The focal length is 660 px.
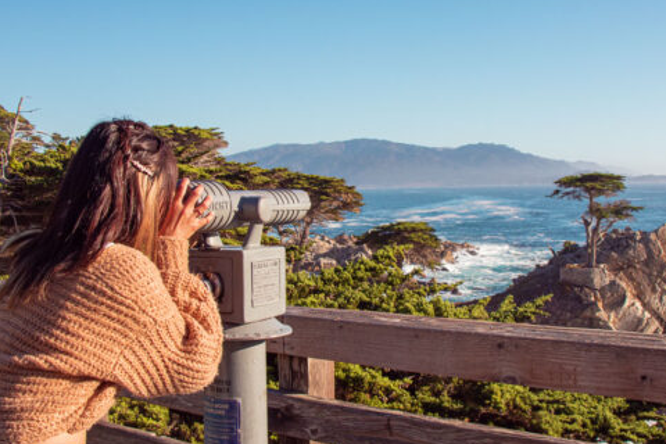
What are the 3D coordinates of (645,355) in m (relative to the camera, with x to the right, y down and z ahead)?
(0.85, 0.36, 1.76)

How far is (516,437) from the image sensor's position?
6.45ft

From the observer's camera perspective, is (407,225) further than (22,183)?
Yes

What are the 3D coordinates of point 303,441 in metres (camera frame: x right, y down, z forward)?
(-0.11, 0.79, 2.36)

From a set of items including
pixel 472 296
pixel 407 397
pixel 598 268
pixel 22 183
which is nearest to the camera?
pixel 407 397

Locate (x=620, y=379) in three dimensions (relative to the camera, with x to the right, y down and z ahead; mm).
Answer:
(795, 435, 1794)

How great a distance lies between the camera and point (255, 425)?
191cm

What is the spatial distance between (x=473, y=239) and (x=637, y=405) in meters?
70.7

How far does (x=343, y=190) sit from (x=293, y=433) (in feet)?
101

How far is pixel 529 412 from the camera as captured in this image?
12.9 feet

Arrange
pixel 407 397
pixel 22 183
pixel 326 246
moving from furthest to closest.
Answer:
pixel 326 246 > pixel 22 183 > pixel 407 397

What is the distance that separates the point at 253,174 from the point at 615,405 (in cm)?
2039

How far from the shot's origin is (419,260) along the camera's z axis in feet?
119

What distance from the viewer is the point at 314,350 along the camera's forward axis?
2317mm

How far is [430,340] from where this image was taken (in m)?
2.08

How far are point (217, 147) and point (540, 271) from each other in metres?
16.9

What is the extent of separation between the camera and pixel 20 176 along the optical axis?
1886 centimetres

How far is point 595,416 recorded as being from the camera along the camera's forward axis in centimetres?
407

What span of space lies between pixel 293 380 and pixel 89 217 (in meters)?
1.18

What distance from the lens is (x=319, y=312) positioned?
2.37 m

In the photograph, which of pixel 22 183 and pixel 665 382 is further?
pixel 22 183

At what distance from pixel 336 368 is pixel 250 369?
2082 millimetres

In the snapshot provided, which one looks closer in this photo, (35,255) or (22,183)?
(35,255)
